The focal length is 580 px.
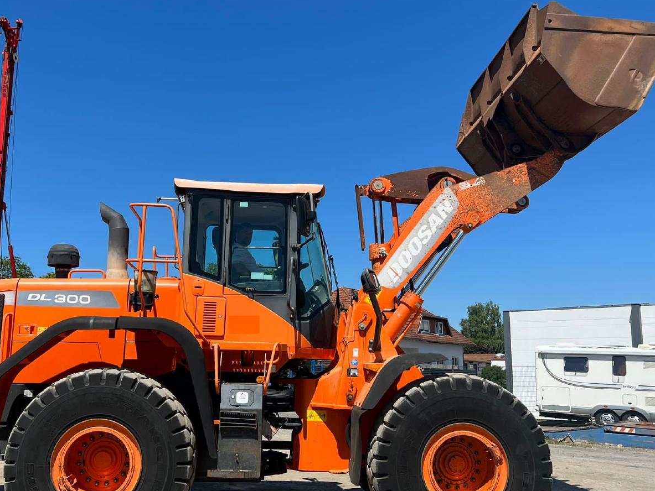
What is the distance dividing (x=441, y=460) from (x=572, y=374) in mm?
17764

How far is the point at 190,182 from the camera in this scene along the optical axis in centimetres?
589

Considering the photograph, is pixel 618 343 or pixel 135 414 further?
pixel 618 343

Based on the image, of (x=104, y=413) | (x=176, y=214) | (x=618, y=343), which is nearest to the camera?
(x=104, y=413)

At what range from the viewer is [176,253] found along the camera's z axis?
5.69 meters

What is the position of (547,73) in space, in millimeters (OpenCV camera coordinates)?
(2016, -1589, 5612)

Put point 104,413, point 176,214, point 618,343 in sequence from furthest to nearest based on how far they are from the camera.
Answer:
point 618,343 → point 176,214 → point 104,413

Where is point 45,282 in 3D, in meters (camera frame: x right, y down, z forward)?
(-2.90, 0.38, 5.80)

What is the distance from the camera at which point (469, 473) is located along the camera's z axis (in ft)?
17.1

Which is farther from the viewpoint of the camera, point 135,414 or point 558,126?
point 558,126

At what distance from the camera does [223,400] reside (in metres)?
5.31

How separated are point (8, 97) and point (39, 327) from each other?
29.5ft

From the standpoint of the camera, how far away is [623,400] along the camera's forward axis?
20.0 meters

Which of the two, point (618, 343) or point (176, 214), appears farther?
point (618, 343)

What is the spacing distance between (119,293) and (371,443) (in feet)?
9.34

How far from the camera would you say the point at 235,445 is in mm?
5199

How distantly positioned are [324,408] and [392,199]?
2386 millimetres

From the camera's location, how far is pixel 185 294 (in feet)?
18.5

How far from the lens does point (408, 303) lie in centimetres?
594

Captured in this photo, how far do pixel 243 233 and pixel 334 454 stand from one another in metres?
2.36

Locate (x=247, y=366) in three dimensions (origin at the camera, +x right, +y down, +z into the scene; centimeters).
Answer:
(-79, 119, 569)

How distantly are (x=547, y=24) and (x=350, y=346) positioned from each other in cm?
353

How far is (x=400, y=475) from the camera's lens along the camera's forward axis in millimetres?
4960
